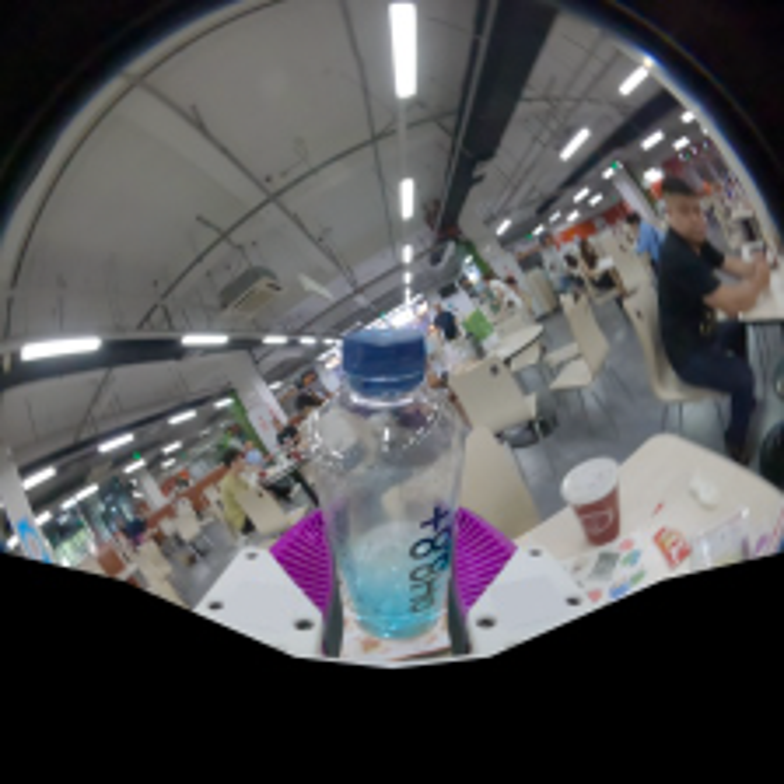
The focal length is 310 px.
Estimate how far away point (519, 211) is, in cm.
641.1
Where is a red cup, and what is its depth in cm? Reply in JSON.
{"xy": [589, 488], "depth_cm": 33.6}
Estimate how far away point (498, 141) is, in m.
2.885
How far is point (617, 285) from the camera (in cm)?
300.2
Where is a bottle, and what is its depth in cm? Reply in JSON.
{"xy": [386, 446], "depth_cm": 8.8}
